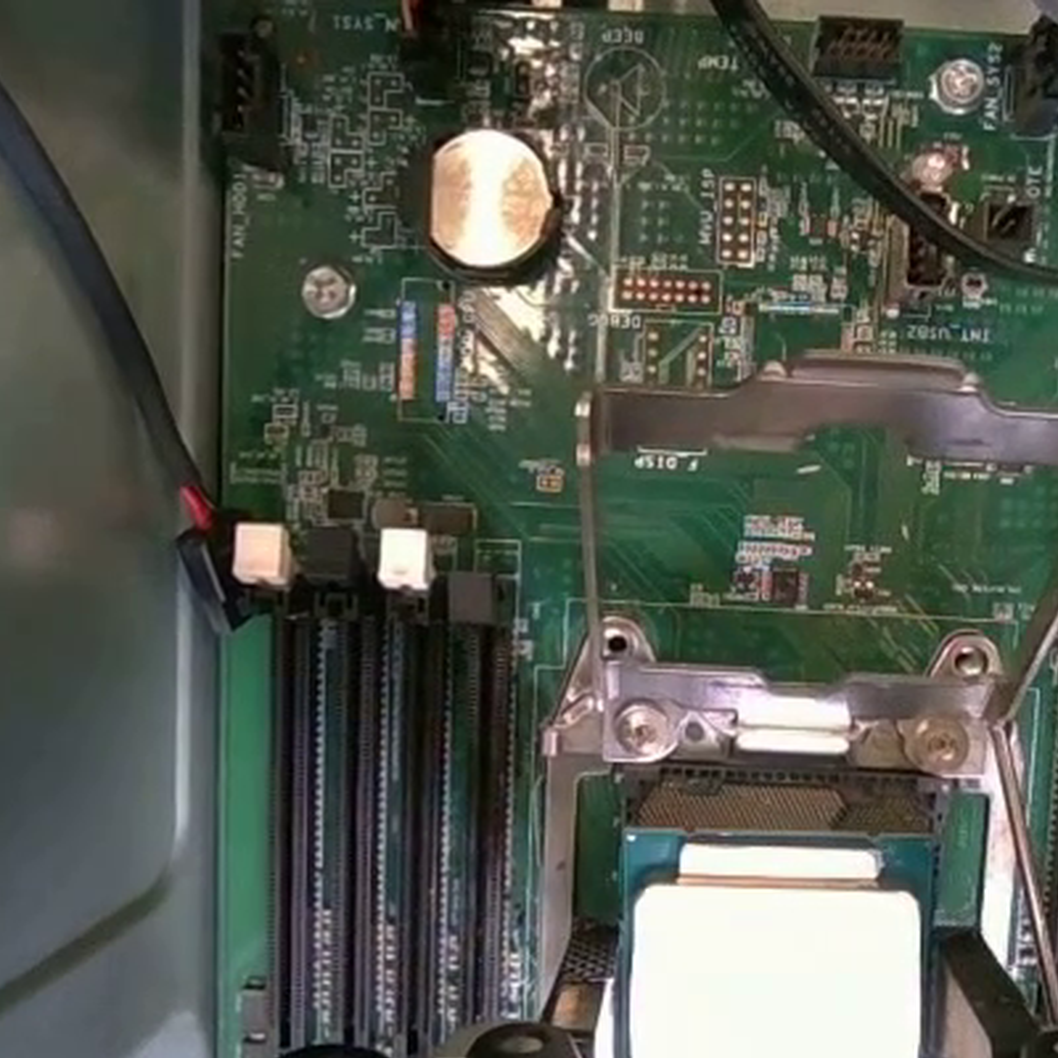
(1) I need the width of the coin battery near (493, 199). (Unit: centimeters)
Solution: 2.0 centimeters
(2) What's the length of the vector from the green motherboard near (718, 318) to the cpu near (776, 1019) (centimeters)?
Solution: 10.3 centimeters
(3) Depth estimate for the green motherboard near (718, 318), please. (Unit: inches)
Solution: 6.3 inches
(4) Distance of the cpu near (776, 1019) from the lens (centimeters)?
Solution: 13.9 centimeters
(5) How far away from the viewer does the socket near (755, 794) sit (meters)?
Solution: 0.158 meters
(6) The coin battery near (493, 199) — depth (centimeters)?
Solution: 15.4 centimeters
